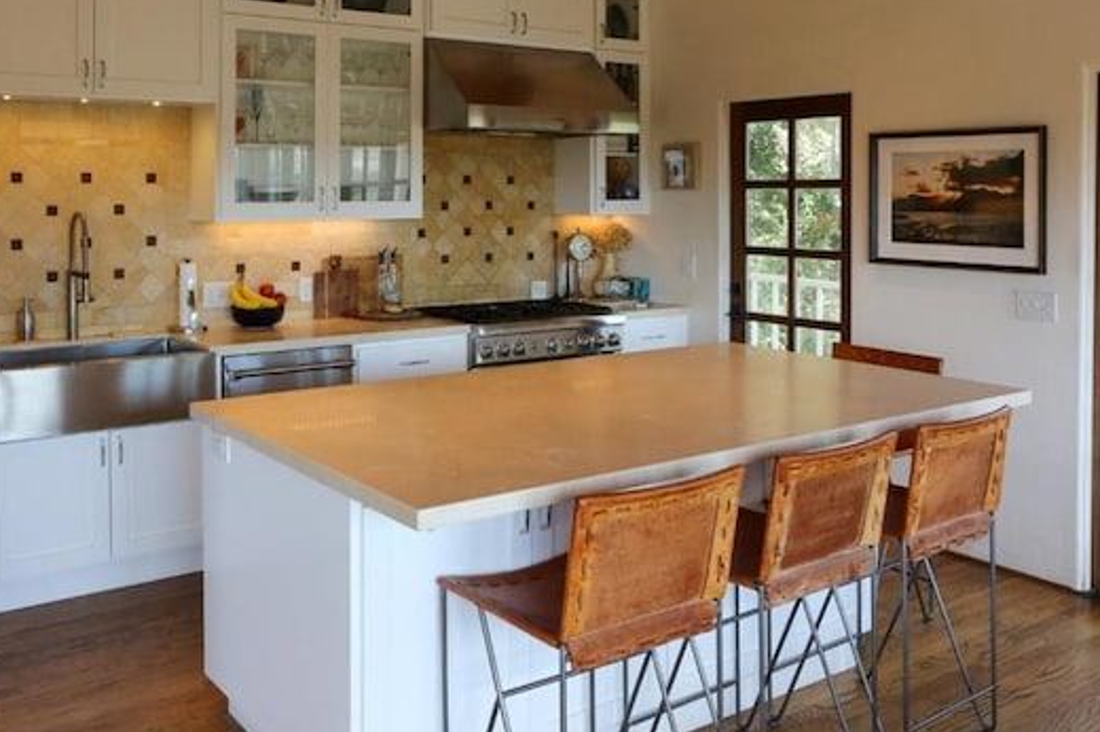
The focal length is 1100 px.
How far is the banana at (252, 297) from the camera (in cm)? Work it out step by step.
Endpoints: (229, 291), (281, 305)
Real size: about 24.2 cm
Apparent size = sqrt((281 - 229)^2 + (305 - 291)^2) = 54 px
Distance = focal length * real size / apparent size = 1100 * 24.2 / 54 = 493.0 cm
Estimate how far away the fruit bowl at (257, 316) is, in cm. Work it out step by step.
Endpoints: (231, 316), (284, 315)
Real size: about 23.4 cm
Apparent size = sqrt((284 - 231)^2 + (316 - 315)^2) = 53 px
Distance = focal length * real size / apparent size = 1100 * 23.4 / 53 = 485.7 cm
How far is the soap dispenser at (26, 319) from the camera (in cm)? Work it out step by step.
Endpoints: (25, 297), (25, 341)
Real size: about 18.2 cm
Apparent size = 341 - 297 = 44 px
Distance = focal length * real size / apparent size = 1100 * 18.2 / 44 = 455.0 cm
